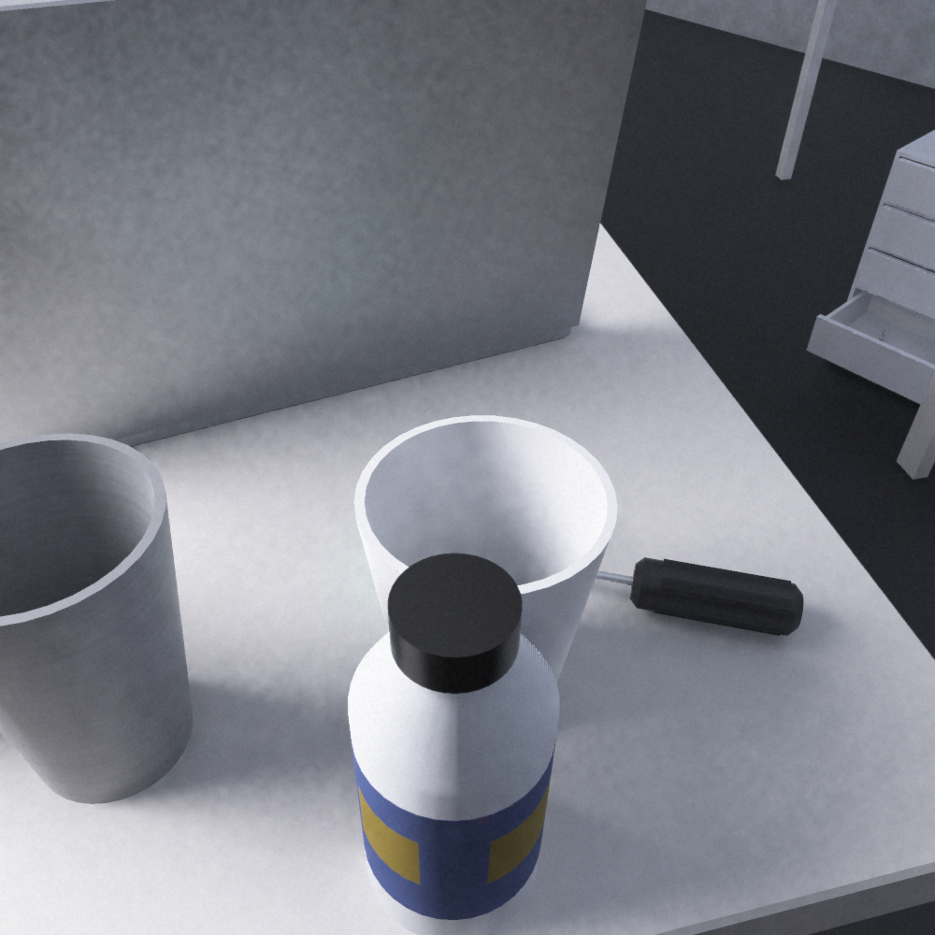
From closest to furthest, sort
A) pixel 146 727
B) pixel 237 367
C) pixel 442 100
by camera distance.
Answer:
pixel 146 727 → pixel 442 100 → pixel 237 367

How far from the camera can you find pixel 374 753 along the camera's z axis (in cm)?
21.2

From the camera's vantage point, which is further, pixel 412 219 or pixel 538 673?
pixel 412 219

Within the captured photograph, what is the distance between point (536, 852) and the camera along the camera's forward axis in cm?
25.5

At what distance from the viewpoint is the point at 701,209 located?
2.521 meters

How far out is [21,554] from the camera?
0.927 feet

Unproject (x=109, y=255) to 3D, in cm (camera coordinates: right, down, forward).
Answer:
(-13.6, -8.1, 34.7)

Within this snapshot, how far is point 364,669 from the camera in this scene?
0.224 metres

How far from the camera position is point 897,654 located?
0.340 meters

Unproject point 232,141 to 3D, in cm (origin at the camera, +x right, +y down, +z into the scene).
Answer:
(-8.6, -12.0, 33.5)

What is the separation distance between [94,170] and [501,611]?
9.02 inches

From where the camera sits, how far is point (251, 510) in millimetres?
392

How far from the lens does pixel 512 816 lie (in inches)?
8.75

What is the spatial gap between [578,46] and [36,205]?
0.216 metres

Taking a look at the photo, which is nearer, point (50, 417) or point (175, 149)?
point (175, 149)

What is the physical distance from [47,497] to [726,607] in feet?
0.769

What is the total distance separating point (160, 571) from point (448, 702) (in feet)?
0.310
